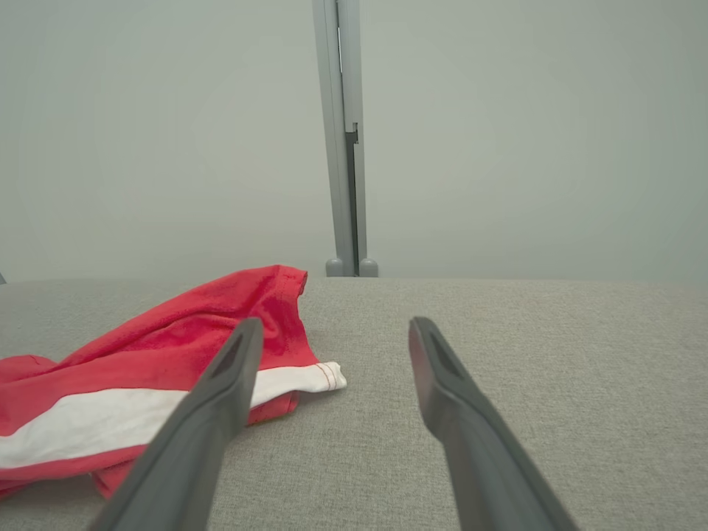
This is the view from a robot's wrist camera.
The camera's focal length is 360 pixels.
What distance is pixel x=581, y=379 from the camera at? Round it. Use a full sentence.
Answer: Along the camera's viewing axis, pixel x=581, y=379 is 28 cm out.
What's the spatial distance between pixel x=408, y=108 and pixel x=64, y=21? Round it. Use a full sentence.
Answer: The distance from pixel x=408, y=108 to pixel x=64, y=21 is 64 cm.
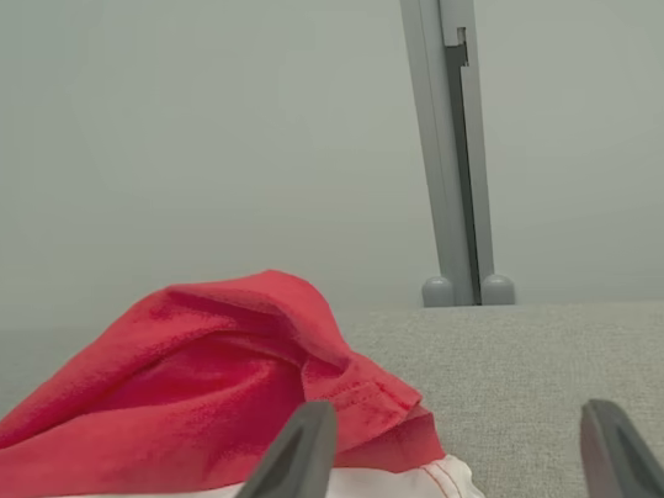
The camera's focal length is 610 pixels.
What distance is pixel x=652, y=142 from the camera at? Round it. Use a full sentence.
Answer: Along the camera's viewing axis, pixel x=652, y=142 is 60 cm out.
What's the spatial distance between pixel x=14, y=492 and pixel x=652, y=142? Round it. Use a full sentence.
Answer: The distance from pixel x=14, y=492 to pixel x=652, y=142 is 62 cm.
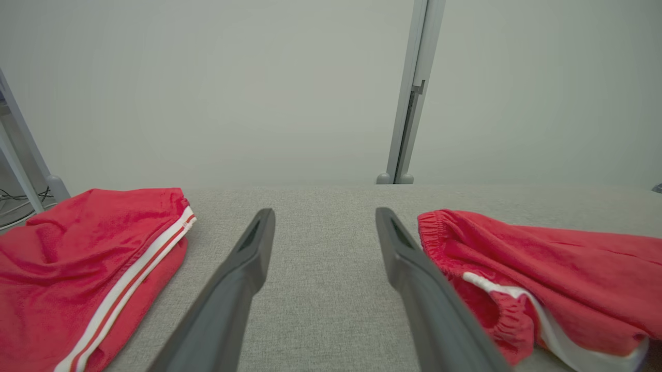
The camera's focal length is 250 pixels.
What distance is pixel x=55, y=355 from the camera at? Round it. Use a full sentence.
Answer: Along the camera's viewing axis, pixel x=55, y=355 is 15 cm out.
What's the spatial distance between pixel x=424, y=277 and pixel x=55, y=355? Round it. Use a full sentence.
Answer: The distance from pixel x=424, y=277 to pixel x=55, y=355 is 23 cm.
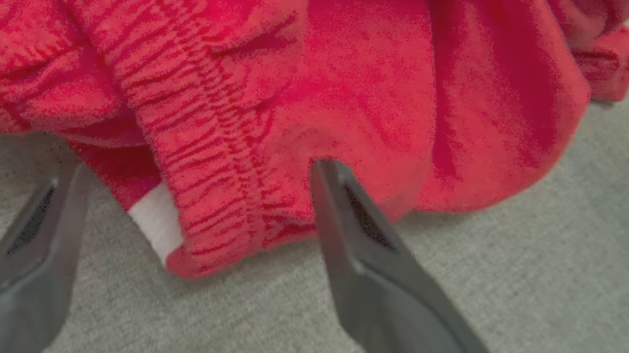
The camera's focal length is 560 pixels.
What distance is pixel x=436, y=337 from the camera at? Round it. Use a full sentence.
Answer: Along the camera's viewing axis, pixel x=436, y=337 is 7 cm out.
What's the spatial distance between pixel x=134, y=305 and pixel x=436, y=337? Round it. Use a full sentence.
Answer: The distance from pixel x=134, y=305 to pixel x=436, y=337 is 8 cm.
